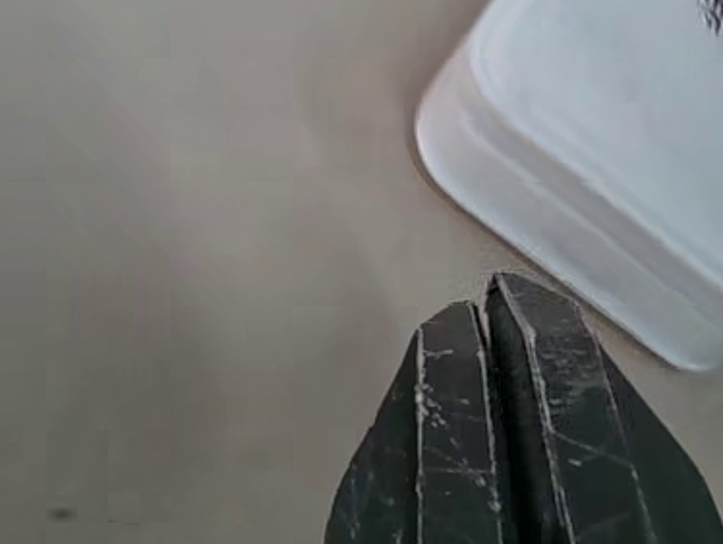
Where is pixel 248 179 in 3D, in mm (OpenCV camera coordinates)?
(-20, -16, 137)

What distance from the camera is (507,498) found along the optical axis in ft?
0.200

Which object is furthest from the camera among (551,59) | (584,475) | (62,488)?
(551,59)

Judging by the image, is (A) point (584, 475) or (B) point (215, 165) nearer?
(A) point (584, 475)

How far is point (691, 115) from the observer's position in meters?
0.153

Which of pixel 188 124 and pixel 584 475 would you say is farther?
pixel 188 124

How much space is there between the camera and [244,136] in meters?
0.141

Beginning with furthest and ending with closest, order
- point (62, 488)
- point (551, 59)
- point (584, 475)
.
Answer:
point (551, 59)
point (62, 488)
point (584, 475)

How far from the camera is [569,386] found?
6.7 centimetres

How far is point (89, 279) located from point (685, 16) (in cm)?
13.8

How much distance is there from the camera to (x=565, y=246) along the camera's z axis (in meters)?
0.144

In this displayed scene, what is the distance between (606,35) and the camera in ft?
0.496

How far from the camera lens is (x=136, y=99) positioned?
136mm

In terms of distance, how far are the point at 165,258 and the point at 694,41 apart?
124 mm

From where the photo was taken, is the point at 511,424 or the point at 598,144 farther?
the point at 598,144

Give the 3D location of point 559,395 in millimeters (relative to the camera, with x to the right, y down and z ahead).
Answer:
(17, 11, 66)

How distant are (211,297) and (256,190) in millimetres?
23

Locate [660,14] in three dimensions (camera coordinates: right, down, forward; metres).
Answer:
(0.066, -0.057, 0.163)

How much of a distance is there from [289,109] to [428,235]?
0.036 meters

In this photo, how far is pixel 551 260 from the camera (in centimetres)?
14.8

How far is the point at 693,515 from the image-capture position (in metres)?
0.058

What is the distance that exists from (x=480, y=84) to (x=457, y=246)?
3.4 centimetres
